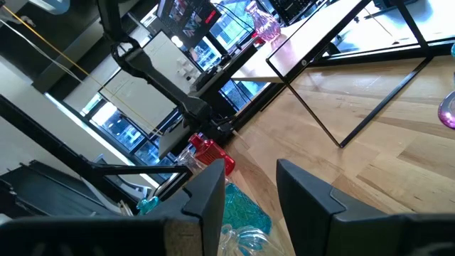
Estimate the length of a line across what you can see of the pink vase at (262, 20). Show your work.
Actual size ≈ 5.0 cm
Opposite edges: (255, 28), (269, 14)
Apparent size = √((269 − 255)² + (28 − 14)²) = 20 px
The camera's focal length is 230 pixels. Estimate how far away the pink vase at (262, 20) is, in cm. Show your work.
Depth = focal length × actual size ÷ apparent size = 230 × 5.0 ÷ 20 = 57.5 cm
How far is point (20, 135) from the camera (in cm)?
318.6
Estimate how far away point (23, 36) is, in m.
3.008
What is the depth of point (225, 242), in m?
0.282
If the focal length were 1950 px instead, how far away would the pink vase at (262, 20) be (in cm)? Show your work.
Depth = focal length × actual size ÷ apparent size = 1950 × 5.0 ÷ 20 = 487.5 cm
